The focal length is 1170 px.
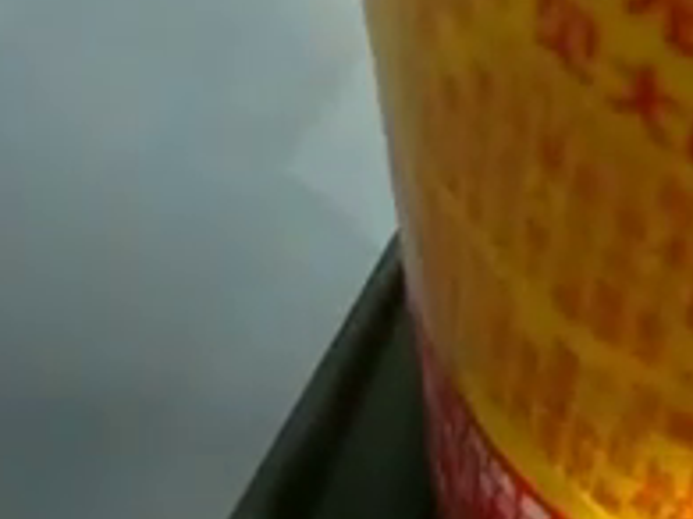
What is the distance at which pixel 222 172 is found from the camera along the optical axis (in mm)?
260

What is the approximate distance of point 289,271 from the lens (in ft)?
0.808

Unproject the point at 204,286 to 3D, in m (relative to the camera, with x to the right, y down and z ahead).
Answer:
(-0.027, 0.006, 0.245)

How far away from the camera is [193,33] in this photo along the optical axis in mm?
280

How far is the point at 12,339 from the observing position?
0.241 m

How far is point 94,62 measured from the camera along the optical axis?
27.6 cm

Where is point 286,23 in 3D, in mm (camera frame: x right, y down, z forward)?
(-13, -54, 281)

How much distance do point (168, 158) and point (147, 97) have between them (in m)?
0.017

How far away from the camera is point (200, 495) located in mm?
223

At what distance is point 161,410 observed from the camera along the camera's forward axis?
0.760 feet

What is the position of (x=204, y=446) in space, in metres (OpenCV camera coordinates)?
(-0.025, 0.034, 0.227)

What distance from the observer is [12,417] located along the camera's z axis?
23.2 centimetres

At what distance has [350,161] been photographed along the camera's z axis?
25.9cm
